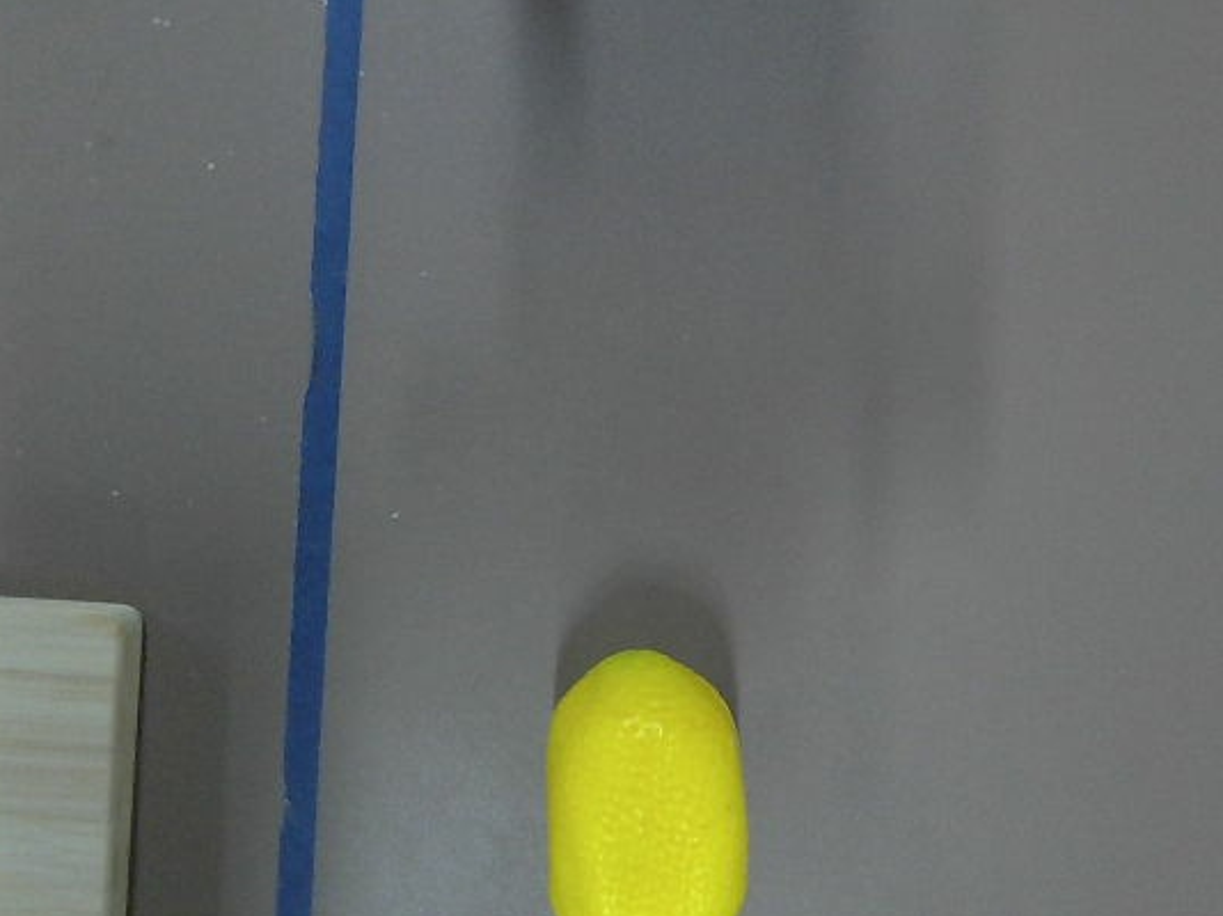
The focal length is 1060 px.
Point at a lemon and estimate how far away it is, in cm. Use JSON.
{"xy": [646, 823], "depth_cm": 25.8}
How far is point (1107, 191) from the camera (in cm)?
30.5
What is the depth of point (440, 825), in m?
0.30
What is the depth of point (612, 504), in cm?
29.9
